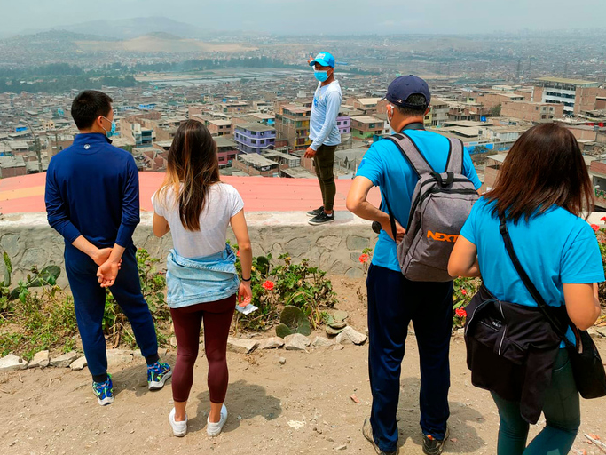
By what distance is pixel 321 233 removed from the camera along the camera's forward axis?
406 centimetres

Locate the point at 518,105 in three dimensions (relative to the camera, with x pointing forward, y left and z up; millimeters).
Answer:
(53189, -20506, 11606)

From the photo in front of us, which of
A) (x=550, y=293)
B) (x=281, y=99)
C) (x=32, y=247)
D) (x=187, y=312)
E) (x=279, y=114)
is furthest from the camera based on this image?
(x=281, y=99)

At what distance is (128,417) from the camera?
2499 millimetres

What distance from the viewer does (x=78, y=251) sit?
2471mm

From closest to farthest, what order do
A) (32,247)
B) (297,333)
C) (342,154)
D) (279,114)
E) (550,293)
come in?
(550,293) < (297,333) < (32,247) < (342,154) < (279,114)

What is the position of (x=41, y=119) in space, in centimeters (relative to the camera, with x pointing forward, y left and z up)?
(5472, 2591, 1067)

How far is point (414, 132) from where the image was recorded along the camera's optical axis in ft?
6.66

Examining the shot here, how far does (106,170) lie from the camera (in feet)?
7.84

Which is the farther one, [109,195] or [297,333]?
[297,333]

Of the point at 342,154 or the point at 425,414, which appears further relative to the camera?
the point at 342,154

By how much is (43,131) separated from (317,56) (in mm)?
47970

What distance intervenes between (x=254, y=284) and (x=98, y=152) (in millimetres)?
1444

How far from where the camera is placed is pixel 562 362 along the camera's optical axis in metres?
1.60

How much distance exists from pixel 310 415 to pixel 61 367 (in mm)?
1435

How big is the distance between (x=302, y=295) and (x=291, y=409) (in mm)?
1066

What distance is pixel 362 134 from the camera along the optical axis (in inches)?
1608

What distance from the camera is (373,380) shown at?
2172mm

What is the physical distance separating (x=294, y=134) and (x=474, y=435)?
35.5 metres

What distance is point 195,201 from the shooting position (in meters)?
2.11

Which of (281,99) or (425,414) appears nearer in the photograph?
(425,414)

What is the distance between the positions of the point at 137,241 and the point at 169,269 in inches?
71.6

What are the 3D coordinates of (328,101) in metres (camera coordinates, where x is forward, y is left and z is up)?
(3.80, -0.18, 0.86)
